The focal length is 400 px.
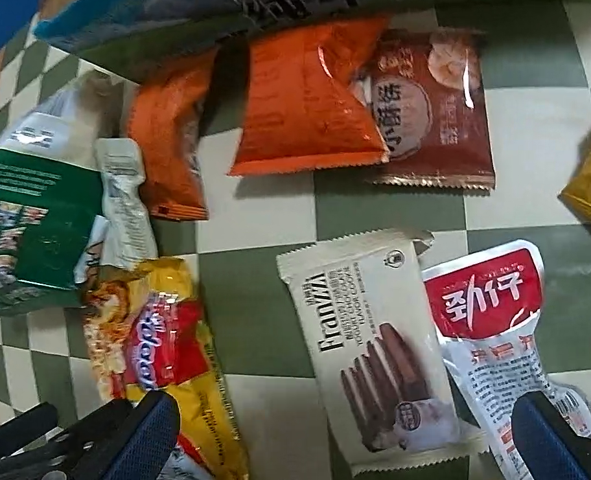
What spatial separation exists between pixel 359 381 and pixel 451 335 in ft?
0.15

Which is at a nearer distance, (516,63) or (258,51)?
(516,63)

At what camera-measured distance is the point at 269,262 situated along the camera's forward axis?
0.663 ft

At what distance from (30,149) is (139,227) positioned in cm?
10.0

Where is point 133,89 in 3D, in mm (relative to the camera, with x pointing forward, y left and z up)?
(256, 118, 108)

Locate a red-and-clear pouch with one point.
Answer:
(504, 339)

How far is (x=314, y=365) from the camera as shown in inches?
7.10

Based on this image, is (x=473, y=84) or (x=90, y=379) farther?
(x=90, y=379)

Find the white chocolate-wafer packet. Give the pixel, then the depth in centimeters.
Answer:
(381, 352), 16.8 centimeters

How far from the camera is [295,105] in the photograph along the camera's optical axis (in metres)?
0.17

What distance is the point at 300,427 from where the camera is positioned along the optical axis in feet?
0.62

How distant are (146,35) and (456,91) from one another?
0.562ft

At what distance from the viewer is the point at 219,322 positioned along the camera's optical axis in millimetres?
213

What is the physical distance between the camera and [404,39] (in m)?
0.18

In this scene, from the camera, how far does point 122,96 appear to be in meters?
0.26

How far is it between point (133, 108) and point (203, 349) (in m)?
0.15

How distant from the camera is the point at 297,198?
19.8cm

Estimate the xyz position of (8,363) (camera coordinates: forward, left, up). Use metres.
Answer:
(0.325, 0.307, -0.116)

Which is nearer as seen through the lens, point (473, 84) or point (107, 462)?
point (107, 462)
